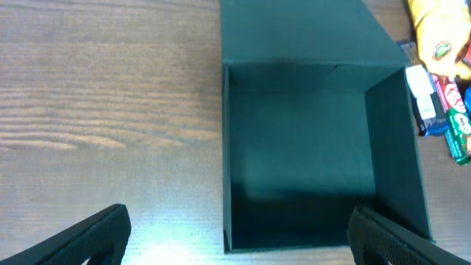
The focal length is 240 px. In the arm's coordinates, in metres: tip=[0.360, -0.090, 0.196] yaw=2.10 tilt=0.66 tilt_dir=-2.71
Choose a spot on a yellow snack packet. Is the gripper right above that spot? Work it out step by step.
Yellow snack packet: pixel (440, 15)
Spot straight below the gripper: (224, 196)
Error right in the image ≈ 0.285 m
Error up in the image ≈ 0.236 m
Image right, in the arm's axes = (cos(yaw), sin(yaw)) = (cos(2.10), sin(2.10)) = (-0.505, 0.863)
Image up, in the arm's axes = (-sin(yaw), cos(yaw)) = (-0.863, -0.505)
Move = error right × image right + error up × image up = 0.285 × (-0.505, 0.863) + 0.236 × (-0.863, -0.505) = (-0.348, 0.127) m
Goal = tip + move = (0.360, -0.090) + (-0.348, 0.127) = (0.012, 0.037) m
Distance to move = √((-0.348)² + 0.127²) = 0.370 m
Lined up (within 0.02 m)? 0.370 ≥ 0.02, so no
